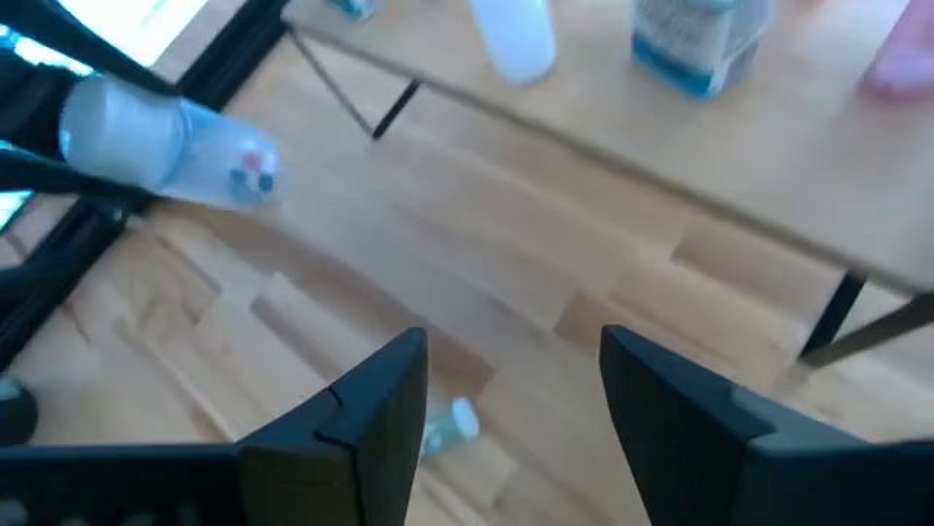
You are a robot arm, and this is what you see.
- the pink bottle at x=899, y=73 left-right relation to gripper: Right.
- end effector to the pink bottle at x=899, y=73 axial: 104 mm.
